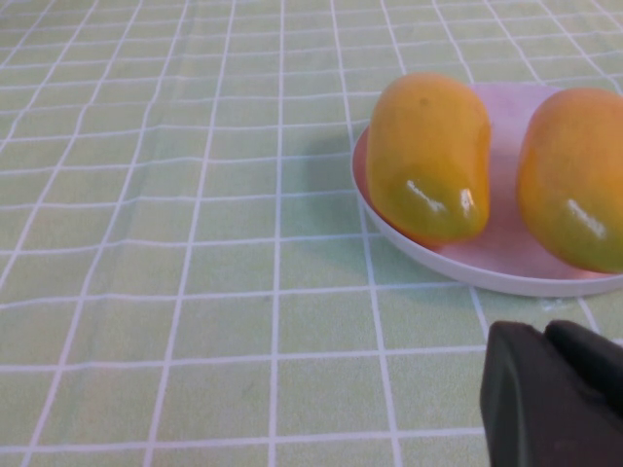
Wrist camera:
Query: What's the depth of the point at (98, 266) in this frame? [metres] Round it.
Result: Approx. 0.31 metres.
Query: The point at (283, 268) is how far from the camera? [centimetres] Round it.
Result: Approx. 30 centimetres.
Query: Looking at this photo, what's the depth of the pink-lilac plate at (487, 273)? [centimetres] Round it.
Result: Approx. 26 centimetres.
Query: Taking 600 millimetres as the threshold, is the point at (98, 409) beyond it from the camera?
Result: No.
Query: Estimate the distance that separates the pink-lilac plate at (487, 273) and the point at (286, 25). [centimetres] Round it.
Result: Approx. 36 centimetres.
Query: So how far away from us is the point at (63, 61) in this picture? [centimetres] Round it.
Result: Approx. 50 centimetres.
